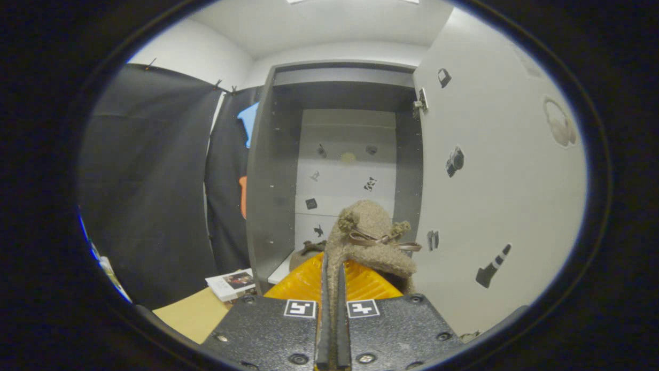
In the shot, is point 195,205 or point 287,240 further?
point 195,205

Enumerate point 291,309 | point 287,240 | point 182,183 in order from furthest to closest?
point 182,183
point 287,240
point 291,309

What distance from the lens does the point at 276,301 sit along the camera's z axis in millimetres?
67

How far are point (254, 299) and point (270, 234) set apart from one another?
37.1cm

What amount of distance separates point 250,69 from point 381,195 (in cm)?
189.3

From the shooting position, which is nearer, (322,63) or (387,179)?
(322,63)

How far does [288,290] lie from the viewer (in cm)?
8.8

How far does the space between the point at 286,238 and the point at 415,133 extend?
1.701ft

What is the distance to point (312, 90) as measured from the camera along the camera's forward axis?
406 millimetres

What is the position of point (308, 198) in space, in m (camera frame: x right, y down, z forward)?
(-0.076, 0.053, 0.608)

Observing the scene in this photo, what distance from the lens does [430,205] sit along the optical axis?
0.834ft

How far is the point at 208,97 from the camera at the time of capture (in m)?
0.76

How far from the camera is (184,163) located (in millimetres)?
708

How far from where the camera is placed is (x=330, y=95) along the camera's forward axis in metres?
0.45

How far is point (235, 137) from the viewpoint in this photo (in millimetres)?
890

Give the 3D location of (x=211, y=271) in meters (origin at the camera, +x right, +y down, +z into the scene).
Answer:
(-0.801, 0.667, 0.806)

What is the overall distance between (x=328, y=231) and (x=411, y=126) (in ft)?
1.55

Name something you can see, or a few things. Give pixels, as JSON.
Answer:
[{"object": "fuzzy tan shoe", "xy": [370, 242]}]
